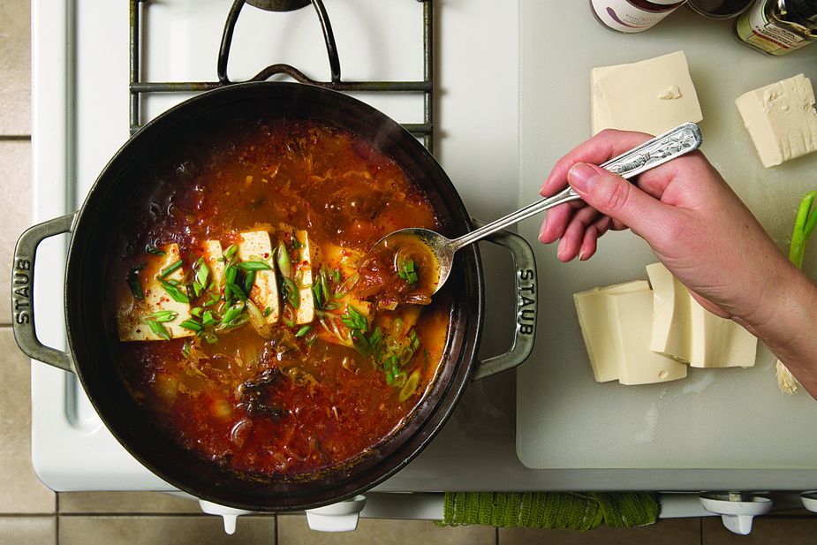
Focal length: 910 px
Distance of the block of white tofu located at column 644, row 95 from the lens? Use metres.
0.624 metres
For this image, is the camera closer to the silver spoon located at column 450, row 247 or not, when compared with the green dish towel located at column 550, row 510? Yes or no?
Yes
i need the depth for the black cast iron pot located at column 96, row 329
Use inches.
22.7 inches
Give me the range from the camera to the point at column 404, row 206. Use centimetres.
59.1 centimetres
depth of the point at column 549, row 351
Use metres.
0.648 metres
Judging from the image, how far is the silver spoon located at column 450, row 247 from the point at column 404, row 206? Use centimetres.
4.8 centimetres
